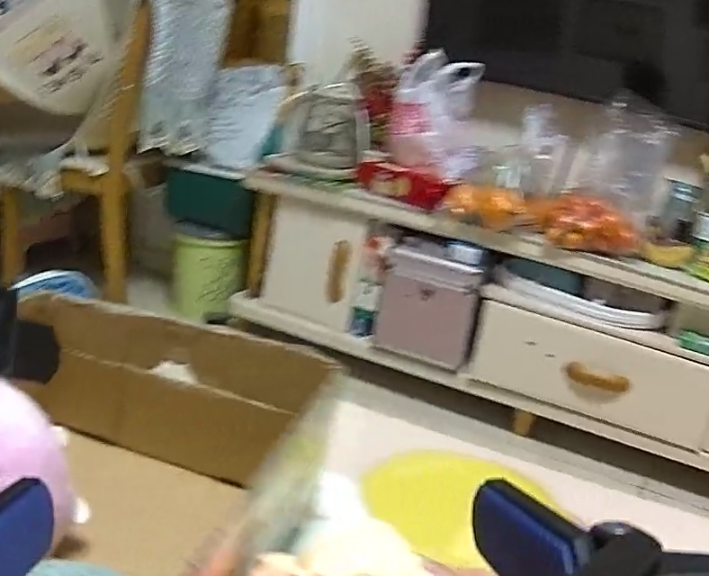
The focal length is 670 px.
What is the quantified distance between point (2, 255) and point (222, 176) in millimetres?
646

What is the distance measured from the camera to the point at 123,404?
381mm

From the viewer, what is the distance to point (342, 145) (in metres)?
1.459

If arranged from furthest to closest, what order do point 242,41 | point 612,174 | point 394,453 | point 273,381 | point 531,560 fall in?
point 242,41, point 612,174, point 394,453, point 273,381, point 531,560

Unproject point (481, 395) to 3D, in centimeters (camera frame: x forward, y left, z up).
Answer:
(130.6, -25.6, -21.1)

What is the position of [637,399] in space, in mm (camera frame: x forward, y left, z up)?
(1190, -547, -204)

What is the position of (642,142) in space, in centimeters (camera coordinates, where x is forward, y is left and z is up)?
(115.4, -54.5, 27.4)

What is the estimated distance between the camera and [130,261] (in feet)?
6.062

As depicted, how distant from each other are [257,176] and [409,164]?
33.7 cm

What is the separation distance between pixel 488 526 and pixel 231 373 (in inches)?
10.02

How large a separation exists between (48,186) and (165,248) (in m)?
0.428

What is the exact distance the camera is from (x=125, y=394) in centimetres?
37.9

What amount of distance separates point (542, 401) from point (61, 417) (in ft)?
3.403

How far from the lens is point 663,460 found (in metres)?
1.279

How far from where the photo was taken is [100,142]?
143.0cm

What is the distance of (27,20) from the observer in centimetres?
119.4

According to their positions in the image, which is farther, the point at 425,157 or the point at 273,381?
the point at 425,157

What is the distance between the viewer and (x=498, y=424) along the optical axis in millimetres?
1337

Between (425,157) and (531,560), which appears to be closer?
(531,560)

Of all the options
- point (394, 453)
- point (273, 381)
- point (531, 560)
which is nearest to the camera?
point (531, 560)

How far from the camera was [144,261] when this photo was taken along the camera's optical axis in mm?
1838

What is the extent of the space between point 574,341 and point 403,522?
0.913 m
